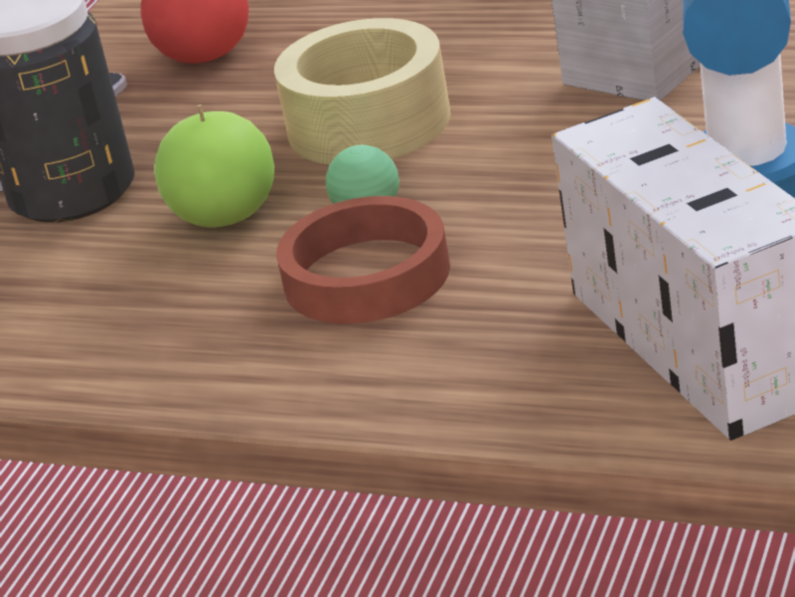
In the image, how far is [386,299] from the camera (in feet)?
3.732

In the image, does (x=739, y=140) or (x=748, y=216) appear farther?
(x=739, y=140)

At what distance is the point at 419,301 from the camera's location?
1149 millimetres

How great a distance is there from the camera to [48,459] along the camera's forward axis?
112.7cm

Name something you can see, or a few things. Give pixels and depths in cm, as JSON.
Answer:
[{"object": "box", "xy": [684, 259], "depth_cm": 98.0}, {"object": "ball", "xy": [361, 174], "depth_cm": 120.9}]

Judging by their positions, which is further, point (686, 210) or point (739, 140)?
point (739, 140)

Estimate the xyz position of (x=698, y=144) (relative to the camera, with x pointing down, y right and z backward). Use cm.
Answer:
(-7.6, 14.9, -104.7)

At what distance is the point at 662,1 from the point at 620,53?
0.138 feet

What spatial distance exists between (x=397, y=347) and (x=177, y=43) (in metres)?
0.387

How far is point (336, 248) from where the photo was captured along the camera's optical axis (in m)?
1.212

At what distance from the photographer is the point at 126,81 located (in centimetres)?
144.5

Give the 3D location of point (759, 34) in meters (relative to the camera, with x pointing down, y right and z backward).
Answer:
(-0.137, 0.188, -1.094)

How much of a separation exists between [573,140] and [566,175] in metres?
0.020

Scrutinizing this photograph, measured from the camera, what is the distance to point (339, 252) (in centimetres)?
121.0

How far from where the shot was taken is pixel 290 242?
118.0cm

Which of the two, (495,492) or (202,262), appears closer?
(495,492)

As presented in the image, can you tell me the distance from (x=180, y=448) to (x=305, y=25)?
471 mm

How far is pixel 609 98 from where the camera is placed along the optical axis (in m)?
1.313
